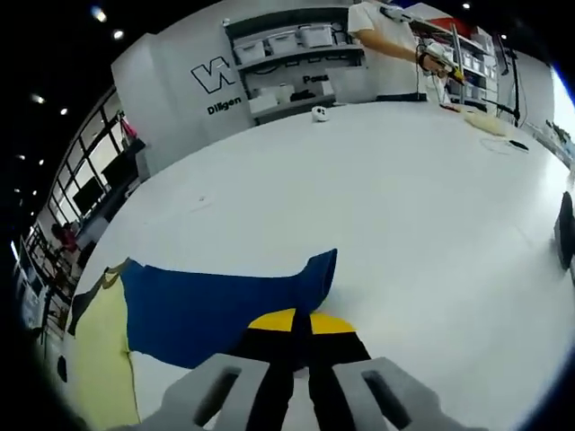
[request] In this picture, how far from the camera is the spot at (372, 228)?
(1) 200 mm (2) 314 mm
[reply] (1)
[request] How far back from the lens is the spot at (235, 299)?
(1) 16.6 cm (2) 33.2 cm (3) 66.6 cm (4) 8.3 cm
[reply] (1)
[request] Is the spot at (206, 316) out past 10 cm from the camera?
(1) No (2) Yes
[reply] (2)
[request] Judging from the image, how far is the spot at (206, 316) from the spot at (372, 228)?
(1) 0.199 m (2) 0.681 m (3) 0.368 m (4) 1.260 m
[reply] (1)
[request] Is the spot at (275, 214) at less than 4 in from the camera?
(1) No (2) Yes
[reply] (1)
